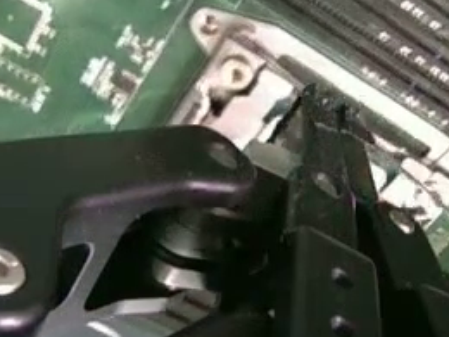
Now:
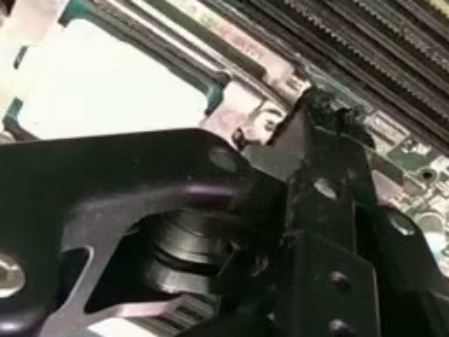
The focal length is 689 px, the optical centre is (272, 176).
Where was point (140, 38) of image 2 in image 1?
hidden
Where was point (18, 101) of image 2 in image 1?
hidden
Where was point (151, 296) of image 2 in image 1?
on the gripper
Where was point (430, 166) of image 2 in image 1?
out of view
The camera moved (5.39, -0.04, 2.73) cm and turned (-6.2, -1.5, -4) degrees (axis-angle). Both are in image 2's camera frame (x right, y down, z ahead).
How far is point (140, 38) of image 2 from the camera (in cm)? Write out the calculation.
Match in image 1: hidden, so can't triangulate
Estimated depth ≈ 16.3 cm
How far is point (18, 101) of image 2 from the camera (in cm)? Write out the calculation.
Match in image 1: hidden, so can't triangulate
Estimated depth ≈ 17.8 cm
